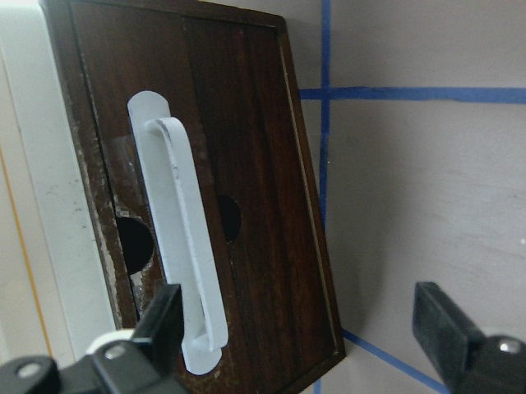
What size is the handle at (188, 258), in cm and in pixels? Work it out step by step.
True size ~ 20.6 cm
Endpoints: (150, 91), (213, 367)
Size in the image = sqrt((213 - 150)**2 + (367 - 91)**2) = 283 px
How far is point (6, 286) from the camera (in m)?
0.22
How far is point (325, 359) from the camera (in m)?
0.37
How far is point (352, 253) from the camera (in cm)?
36.5
